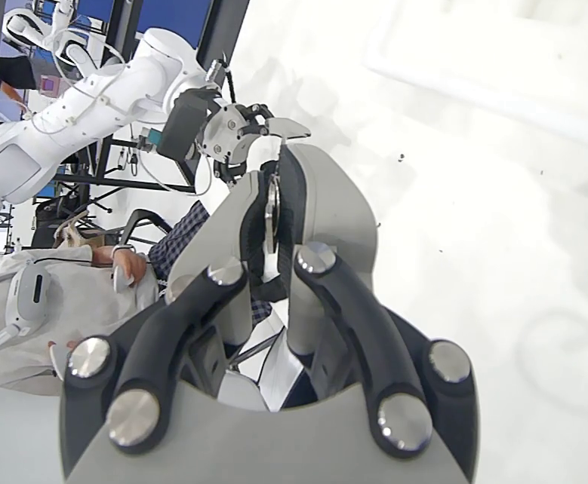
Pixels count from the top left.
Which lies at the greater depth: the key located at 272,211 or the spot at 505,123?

The spot at 505,123.

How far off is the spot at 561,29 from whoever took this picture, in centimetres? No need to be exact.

24 centimetres.

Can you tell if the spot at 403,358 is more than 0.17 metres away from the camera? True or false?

False.

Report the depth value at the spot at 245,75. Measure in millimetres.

649 millimetres.

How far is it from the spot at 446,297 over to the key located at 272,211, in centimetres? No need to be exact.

30 centimetres.

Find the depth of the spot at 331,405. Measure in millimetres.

68 millimetres.

